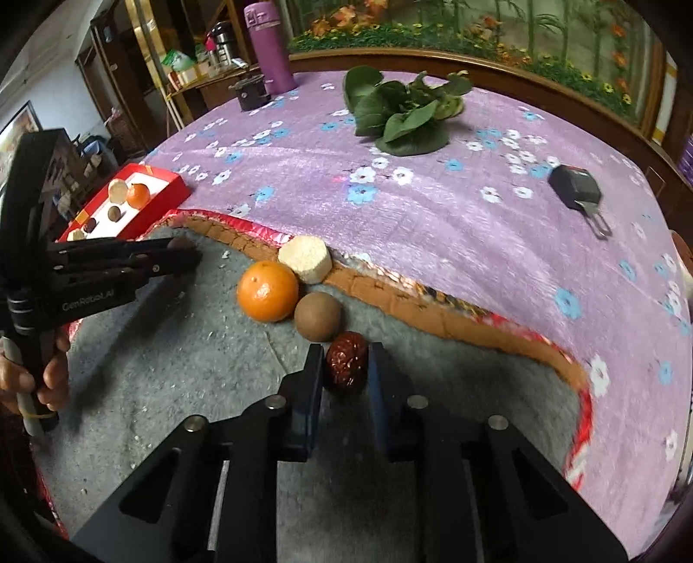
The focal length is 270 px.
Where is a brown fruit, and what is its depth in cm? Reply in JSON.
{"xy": [318, 311], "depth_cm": 12.4}
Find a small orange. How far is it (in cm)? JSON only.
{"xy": [268, 288], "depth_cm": 12.8}
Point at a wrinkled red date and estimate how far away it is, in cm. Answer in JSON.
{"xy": [347, 354], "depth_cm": 11.2}
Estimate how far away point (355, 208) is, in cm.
19.3
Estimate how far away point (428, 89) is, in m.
0.19
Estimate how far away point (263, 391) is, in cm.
12.7
